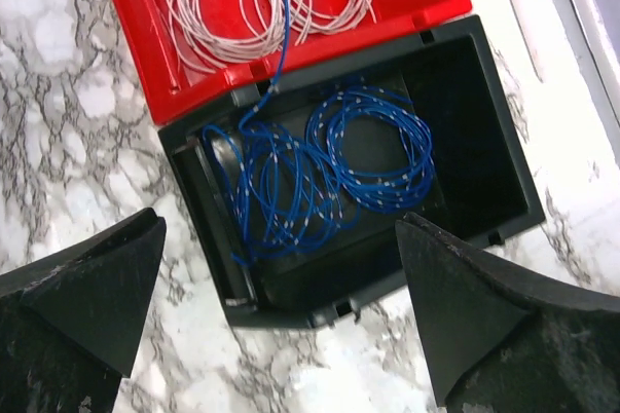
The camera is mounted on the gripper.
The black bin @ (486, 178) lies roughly 14.9 centimetres from the fingertips.
